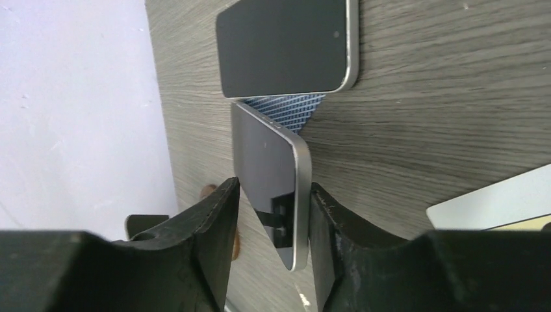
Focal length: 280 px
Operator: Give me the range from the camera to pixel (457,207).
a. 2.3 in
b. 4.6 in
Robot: b. 4.6 in
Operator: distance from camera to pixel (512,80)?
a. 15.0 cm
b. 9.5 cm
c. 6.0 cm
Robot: b. 9.5 cm
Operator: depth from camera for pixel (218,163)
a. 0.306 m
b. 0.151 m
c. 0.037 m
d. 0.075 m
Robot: a. 0.306 m
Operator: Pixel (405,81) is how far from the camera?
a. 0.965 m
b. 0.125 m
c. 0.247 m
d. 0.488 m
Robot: b. 0.125 m
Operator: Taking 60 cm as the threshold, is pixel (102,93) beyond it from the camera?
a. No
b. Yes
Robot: a. No
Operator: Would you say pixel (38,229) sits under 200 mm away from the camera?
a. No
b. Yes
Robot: a. No
